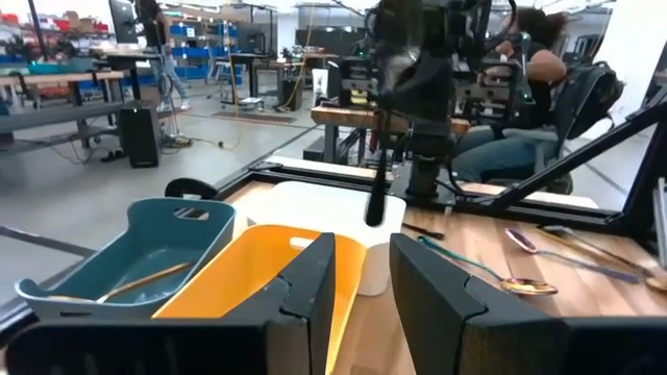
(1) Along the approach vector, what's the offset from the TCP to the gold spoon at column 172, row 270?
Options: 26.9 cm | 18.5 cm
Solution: 26.9 cm
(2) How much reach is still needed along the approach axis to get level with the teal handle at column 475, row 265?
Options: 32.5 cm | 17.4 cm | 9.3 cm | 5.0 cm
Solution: 32.5 cm
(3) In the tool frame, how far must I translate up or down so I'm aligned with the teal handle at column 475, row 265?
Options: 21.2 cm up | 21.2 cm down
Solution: 21.2 cm down
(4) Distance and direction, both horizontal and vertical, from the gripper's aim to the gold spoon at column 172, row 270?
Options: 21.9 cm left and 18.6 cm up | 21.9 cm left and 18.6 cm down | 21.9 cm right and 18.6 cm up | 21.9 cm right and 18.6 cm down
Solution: 21.9 cm left and 18.6 cm down
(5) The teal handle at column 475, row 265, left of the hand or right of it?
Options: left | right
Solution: right
